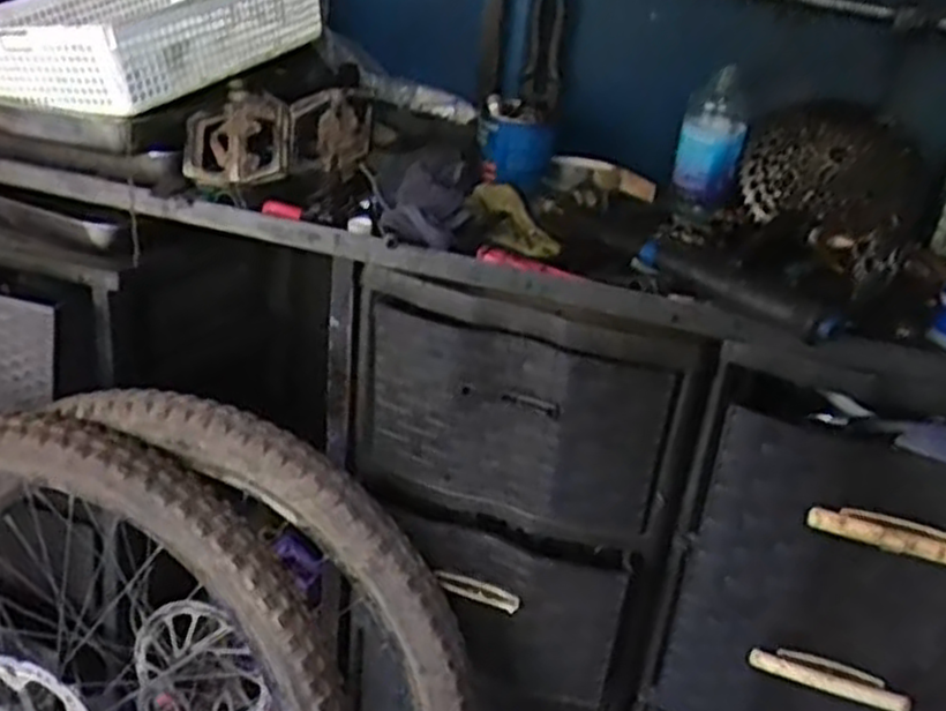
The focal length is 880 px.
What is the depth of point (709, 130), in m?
1.069
